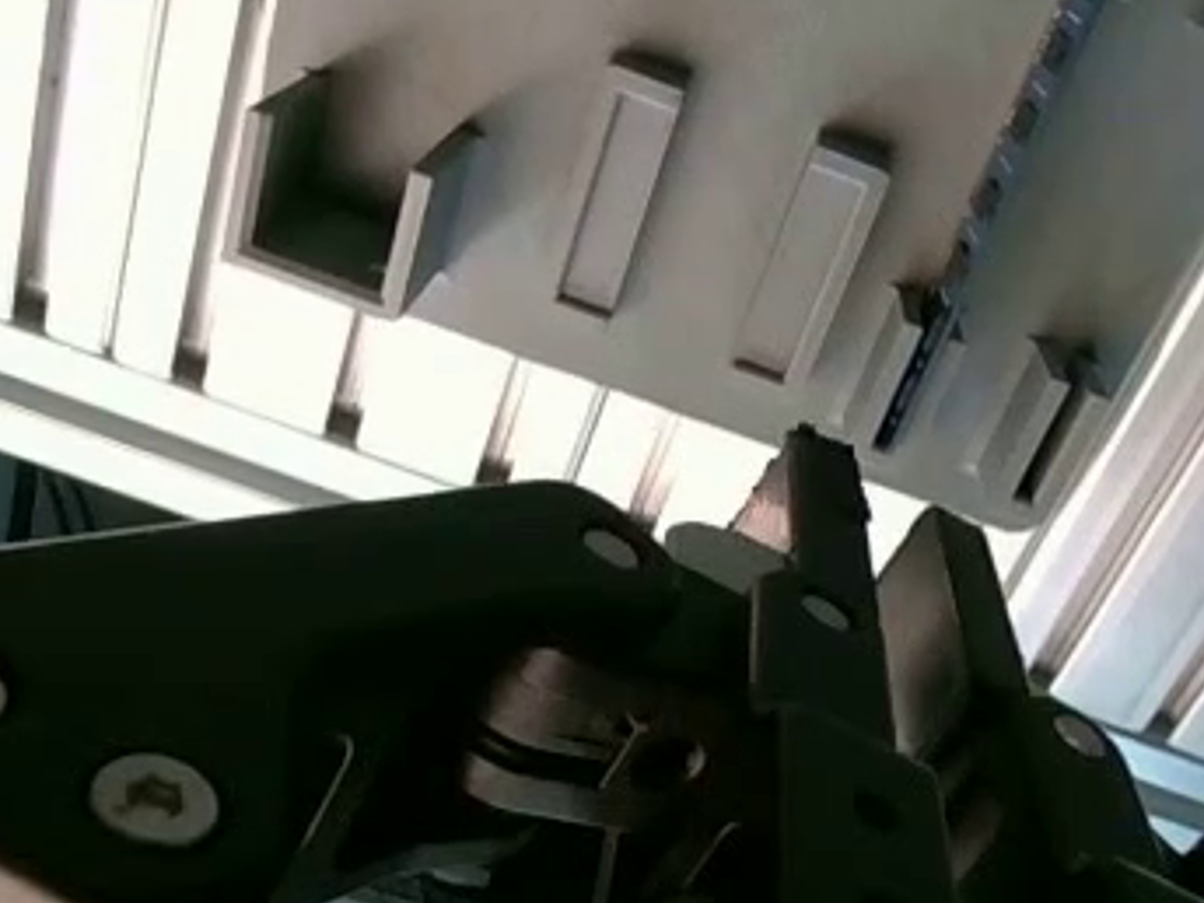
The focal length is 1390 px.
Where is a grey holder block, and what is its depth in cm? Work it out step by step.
Location: (355, 243)
Opposite edges: (244, 151), (450, 231)
Size in the image = √((450 - 244)² + (231 - 151)²) = 221 px
True size ≈ 4.4 cm
Distance from the camera = focal length × true size / size in the image = 1390 × 4.4 / 221 = 27.7 cm
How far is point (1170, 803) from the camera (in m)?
0.41
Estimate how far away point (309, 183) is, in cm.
31.2
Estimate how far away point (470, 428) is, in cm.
35.5
